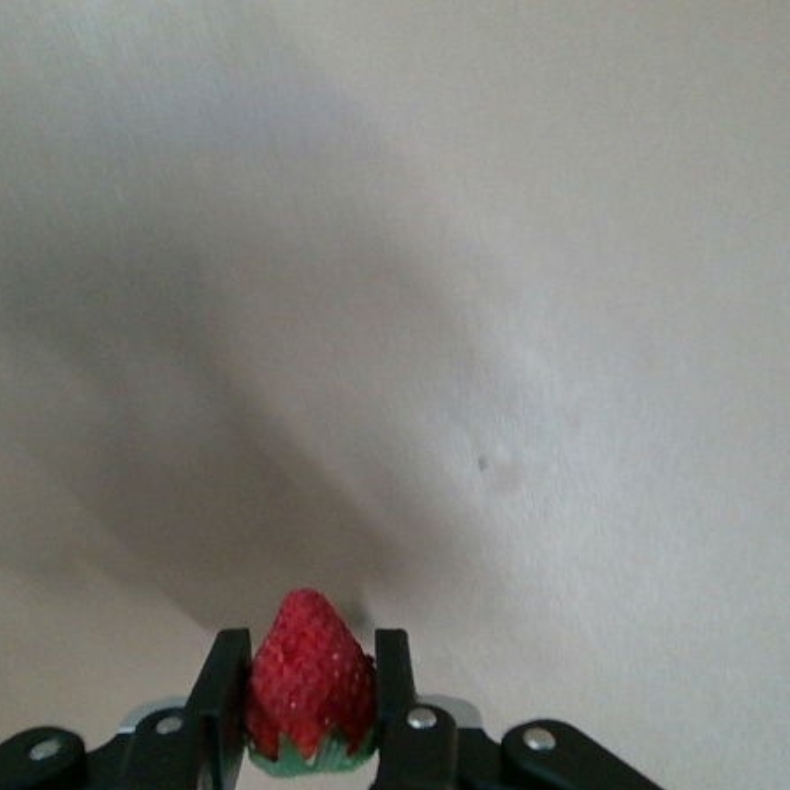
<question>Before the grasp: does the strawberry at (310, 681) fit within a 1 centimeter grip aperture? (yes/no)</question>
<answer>no</answer>
